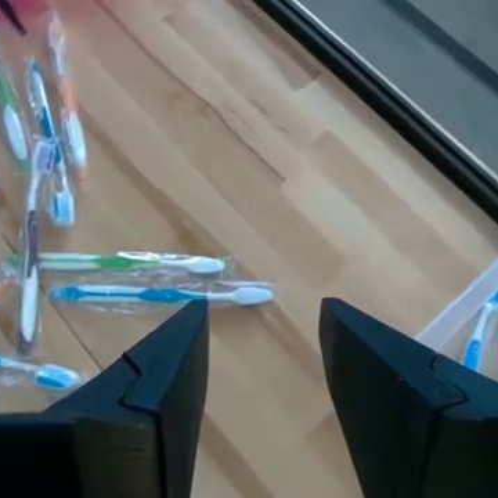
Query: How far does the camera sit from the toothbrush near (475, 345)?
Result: 372 mm
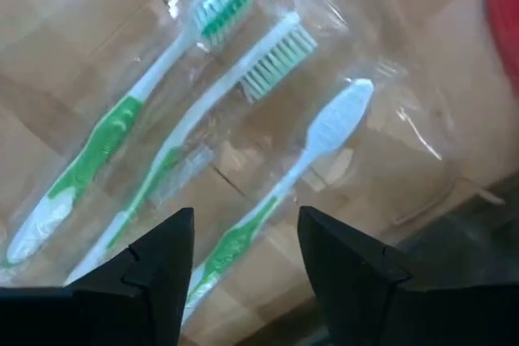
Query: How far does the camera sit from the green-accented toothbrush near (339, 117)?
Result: 115 mm
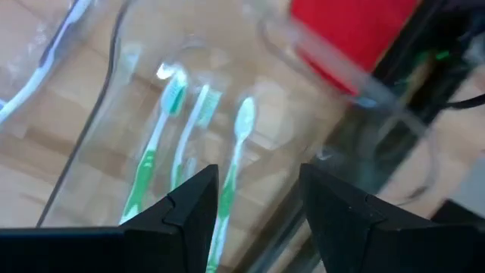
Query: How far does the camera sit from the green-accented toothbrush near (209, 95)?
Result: 199 mm
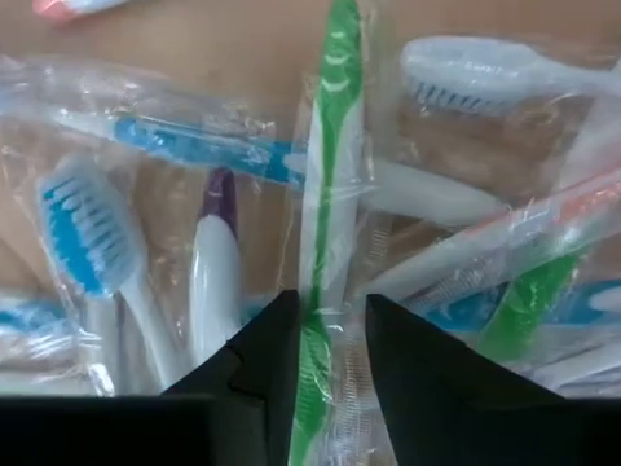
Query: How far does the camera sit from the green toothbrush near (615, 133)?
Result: 90 mm
